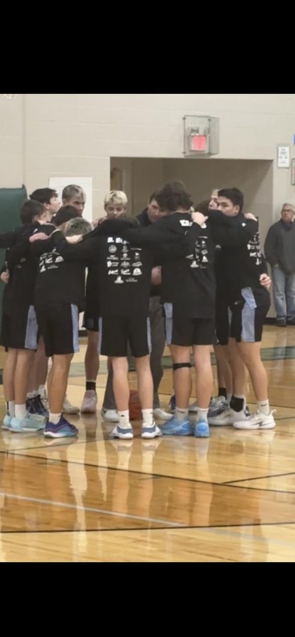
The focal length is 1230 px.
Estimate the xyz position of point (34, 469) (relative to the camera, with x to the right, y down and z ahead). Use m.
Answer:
(-0.68, 0.91, 7.42)

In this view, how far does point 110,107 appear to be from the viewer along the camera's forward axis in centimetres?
1580

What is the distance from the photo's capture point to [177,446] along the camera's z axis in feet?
26.8

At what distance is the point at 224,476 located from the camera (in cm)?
720

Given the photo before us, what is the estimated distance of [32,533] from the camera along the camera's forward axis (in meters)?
5.82

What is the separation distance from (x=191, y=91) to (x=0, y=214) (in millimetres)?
11000

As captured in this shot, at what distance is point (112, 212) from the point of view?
8295 mm

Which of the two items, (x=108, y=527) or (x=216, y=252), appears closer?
(x=108, y=527)

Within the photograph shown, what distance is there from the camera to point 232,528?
233 inches

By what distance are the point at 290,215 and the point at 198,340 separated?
31.5ft

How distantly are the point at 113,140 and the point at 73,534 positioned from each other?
10837mm

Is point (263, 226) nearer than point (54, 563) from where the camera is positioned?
No

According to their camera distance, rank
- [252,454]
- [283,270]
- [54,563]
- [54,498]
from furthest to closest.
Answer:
[283,270] → [252,454] → [54,498] → [54,563]

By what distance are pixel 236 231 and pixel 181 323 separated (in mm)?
746

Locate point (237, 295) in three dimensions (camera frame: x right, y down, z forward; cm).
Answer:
(63, -16, 859)

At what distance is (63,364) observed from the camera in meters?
8.21

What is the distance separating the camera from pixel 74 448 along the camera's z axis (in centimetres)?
811

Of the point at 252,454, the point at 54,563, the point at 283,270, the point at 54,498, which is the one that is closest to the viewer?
the point at 54,563

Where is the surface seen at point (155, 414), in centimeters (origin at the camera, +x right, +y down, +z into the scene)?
(6, 73, 930)

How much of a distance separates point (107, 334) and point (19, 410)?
102cm

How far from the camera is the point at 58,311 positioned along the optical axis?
26.7 feet

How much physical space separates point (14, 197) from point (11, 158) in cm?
50

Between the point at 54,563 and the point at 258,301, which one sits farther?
the point at 258,301
